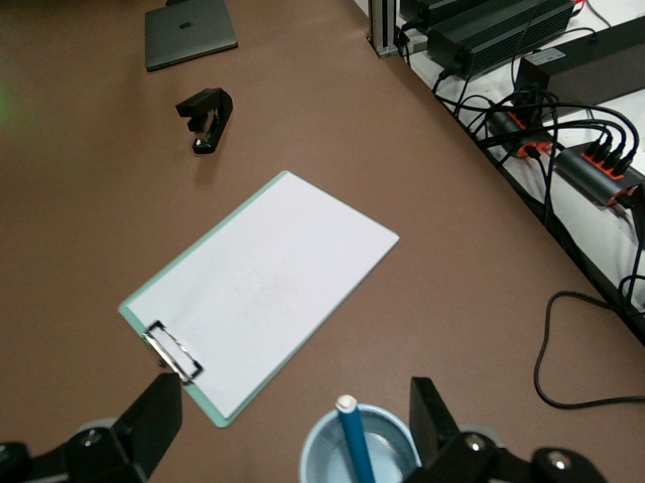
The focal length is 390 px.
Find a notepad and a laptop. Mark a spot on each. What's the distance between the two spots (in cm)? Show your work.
Notepad: pixel (236, 304), depth ≈ 48.0 cm
Laptop: pixel (188, 29), depth ≈ 93.6 cm
Gap across the image ≈ 63.3 cm
Depth gap = 93.6 − 48.0 = 45.6 cm
Distance = √(gap across the image² + depth gap²) = √(63.3² + 45.6²) = 78.0 cm
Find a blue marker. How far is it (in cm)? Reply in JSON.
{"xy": [346, 403], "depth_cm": 28.6}
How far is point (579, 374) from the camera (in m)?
0.385
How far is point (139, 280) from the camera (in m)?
0.525
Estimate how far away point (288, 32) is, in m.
0.887
